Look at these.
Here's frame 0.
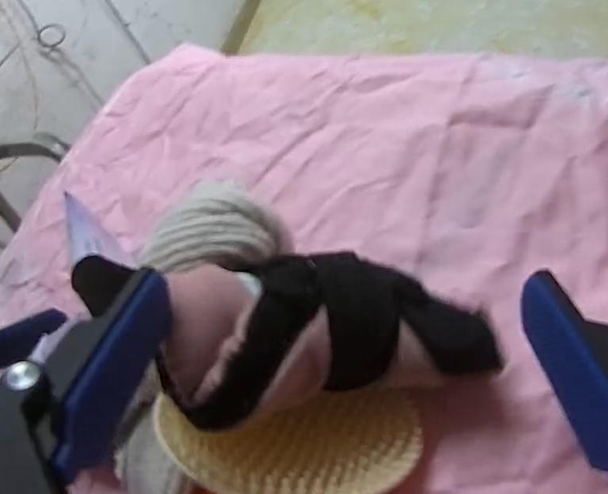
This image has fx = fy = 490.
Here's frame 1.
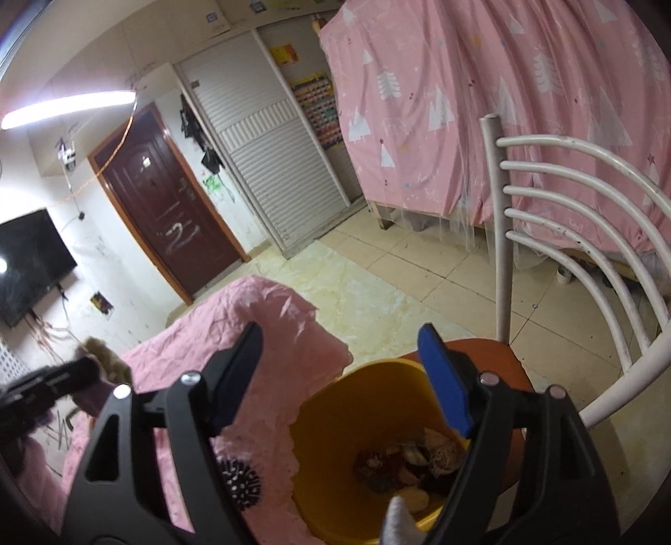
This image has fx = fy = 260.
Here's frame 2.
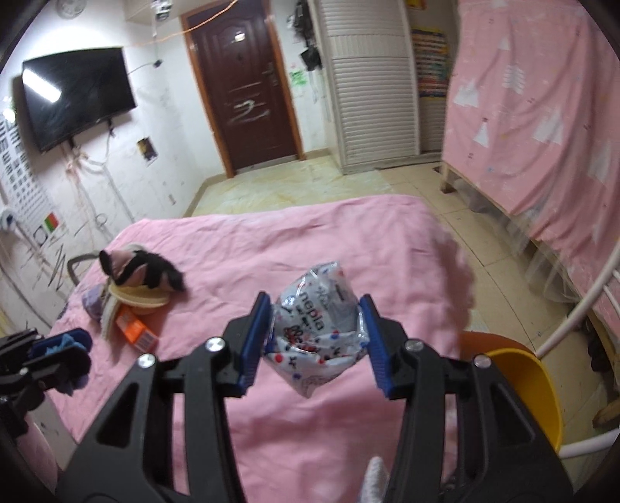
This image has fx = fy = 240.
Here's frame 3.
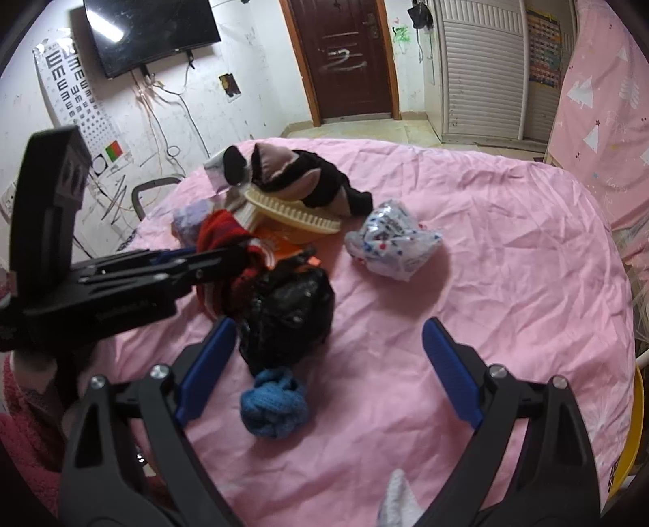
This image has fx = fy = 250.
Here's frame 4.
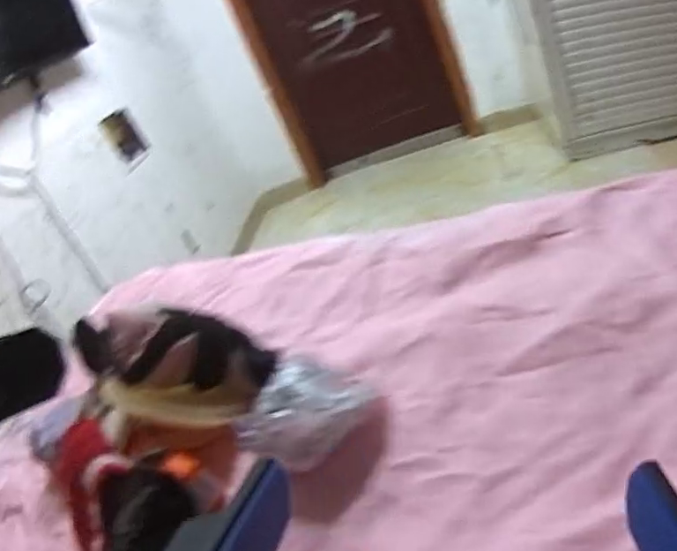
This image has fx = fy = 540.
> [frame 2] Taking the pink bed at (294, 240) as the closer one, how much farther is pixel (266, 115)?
193.5 cm
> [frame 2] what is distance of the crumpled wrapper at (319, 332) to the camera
10.1 cm
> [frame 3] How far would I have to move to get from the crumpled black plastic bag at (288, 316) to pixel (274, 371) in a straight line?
3.6 cm
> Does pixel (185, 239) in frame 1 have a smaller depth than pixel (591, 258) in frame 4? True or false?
false
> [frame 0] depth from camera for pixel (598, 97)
16.3 cm
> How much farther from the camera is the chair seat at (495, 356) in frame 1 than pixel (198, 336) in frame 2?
22.6 cm
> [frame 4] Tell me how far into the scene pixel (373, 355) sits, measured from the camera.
27.1 cm
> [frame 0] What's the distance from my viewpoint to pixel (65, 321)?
21.7 cm
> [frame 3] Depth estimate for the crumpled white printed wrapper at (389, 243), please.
13.9 cm
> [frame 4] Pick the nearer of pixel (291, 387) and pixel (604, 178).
pixel (291, 387)
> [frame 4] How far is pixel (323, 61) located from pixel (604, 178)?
144.3 cm
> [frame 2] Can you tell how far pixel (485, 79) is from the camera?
83.1 cm
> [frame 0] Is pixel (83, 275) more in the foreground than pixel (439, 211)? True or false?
true
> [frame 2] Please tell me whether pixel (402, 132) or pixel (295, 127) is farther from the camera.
pixel (295, 127)
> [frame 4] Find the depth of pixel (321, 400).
22.8 cm
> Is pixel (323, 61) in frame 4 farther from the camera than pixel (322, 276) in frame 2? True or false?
true
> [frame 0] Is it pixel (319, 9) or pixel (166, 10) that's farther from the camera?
pixel (319, 9)
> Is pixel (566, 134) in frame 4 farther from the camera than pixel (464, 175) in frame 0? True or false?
true
